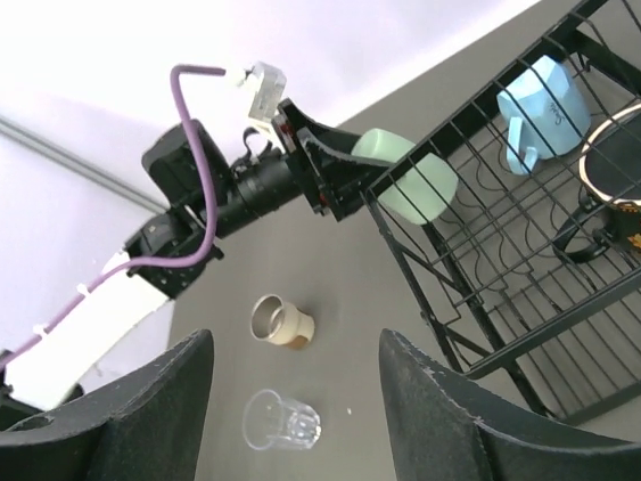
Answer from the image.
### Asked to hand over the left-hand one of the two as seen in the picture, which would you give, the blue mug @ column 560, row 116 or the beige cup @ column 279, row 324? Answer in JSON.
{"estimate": "the beige cup"}

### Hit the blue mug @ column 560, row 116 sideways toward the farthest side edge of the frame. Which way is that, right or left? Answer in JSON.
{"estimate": "left"}

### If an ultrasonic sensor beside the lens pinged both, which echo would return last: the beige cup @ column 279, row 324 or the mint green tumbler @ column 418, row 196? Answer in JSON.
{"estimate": "the beige cup"}

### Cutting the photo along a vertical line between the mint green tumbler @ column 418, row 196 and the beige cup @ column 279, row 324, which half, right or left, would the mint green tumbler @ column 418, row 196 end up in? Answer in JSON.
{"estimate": "right"}

